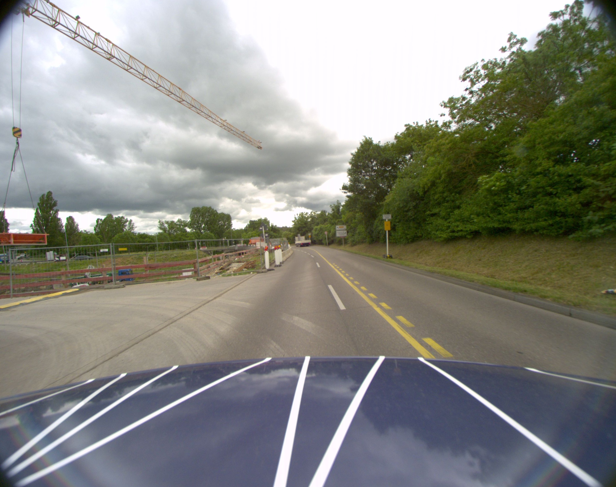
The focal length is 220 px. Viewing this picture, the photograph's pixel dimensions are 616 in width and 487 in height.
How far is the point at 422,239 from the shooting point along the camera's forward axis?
14.6 meters

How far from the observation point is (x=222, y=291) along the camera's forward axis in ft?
27.3

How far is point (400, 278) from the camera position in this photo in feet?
28.7

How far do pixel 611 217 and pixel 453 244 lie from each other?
20.5 feet

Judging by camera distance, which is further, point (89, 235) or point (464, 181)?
point (89, 235)

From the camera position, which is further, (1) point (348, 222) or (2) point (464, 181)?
(1) point (348, 222)

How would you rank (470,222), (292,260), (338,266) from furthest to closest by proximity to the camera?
(292,260) → (338,266) → (470,222)

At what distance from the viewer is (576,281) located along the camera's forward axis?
5225 millimetres

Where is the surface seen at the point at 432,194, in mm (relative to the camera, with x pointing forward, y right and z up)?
(12114, 6852, 2672)

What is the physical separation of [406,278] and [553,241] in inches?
173

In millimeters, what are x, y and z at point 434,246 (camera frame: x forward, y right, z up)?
(12739, 7358, -173)

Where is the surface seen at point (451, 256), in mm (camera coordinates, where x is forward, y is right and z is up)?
(10424, 6812, -612)

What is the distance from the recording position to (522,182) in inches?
273

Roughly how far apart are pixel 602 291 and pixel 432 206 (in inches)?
332

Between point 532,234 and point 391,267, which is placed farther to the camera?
point 391,267

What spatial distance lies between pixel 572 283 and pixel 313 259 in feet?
51.6

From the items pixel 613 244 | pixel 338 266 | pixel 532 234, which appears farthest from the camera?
pixel 338 266

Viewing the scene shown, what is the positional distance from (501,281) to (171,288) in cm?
1237

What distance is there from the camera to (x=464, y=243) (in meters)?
10.5

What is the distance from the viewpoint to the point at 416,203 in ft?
43.7

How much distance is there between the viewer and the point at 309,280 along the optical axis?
989cm

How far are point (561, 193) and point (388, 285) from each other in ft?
17.1

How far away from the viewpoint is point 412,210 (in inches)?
588
